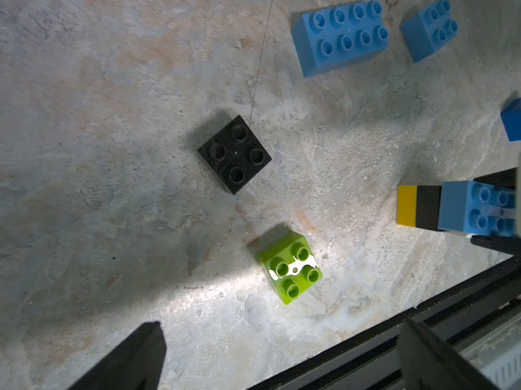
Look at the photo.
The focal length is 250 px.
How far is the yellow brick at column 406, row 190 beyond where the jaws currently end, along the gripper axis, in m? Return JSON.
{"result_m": 0.122}
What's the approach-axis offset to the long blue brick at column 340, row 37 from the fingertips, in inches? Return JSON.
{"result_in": 5.0}
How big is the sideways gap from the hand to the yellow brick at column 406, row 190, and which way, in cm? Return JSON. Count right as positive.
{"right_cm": 10.5}
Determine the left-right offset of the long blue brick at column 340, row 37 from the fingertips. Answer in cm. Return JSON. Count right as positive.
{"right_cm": 4.0}
